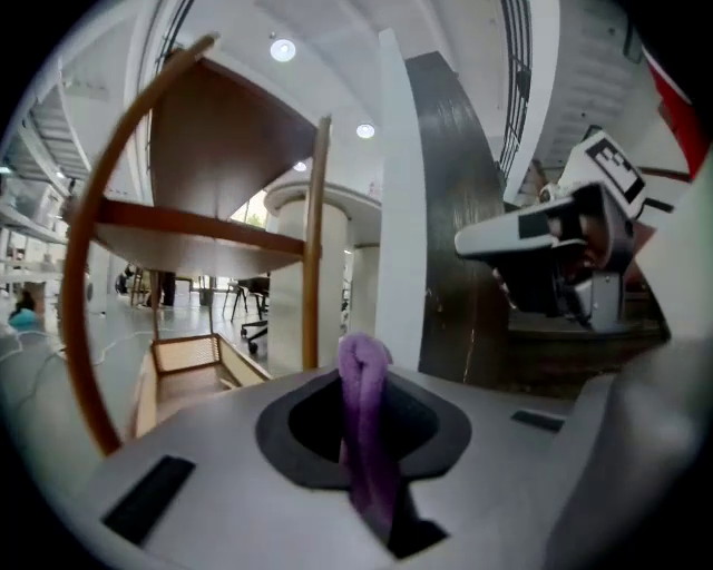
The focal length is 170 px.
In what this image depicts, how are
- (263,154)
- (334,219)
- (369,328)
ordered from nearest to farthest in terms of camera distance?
(263,154)
(334,219)
(369,328)

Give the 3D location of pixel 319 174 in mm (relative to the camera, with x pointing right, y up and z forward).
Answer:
(-52, 154, 208)

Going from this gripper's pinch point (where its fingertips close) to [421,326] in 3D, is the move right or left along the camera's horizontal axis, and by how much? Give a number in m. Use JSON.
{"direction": "right", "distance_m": 0.113}

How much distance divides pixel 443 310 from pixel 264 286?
1.034 metres

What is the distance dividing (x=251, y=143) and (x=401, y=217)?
0.319 meters

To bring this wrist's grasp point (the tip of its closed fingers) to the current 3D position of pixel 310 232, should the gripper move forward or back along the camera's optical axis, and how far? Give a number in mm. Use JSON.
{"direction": "forward", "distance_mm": 95}

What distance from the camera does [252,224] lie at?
529.1 centimetres

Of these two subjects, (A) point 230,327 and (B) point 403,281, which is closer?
(B) point 403,281

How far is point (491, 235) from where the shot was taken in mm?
109

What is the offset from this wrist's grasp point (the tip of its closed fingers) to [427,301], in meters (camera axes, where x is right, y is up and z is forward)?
(0.121, 0.021, 0.180)

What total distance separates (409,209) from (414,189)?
0.046m

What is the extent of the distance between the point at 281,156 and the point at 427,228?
0.317m

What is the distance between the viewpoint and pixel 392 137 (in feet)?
1.101

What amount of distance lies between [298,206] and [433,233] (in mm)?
446

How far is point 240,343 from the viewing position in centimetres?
94.7

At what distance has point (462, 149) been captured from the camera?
0.826ft

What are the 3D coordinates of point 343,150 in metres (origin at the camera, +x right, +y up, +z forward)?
(-0.441, 4.681, 4.988)

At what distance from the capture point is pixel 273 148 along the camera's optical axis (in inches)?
9.46

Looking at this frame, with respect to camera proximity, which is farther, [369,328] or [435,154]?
[369,328]

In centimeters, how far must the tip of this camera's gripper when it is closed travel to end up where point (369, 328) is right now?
113.4

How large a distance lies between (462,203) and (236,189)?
1.751 ft

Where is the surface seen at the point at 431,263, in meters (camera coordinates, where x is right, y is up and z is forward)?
(0.137, 0.037, 0.288)

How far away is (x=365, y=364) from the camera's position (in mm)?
85

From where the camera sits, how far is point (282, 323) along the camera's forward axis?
0.522m

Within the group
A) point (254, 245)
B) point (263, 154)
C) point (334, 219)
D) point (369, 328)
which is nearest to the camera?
point (254, 245)

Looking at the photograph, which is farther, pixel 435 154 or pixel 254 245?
pixel 435 154

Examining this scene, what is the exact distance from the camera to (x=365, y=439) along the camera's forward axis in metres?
0.080
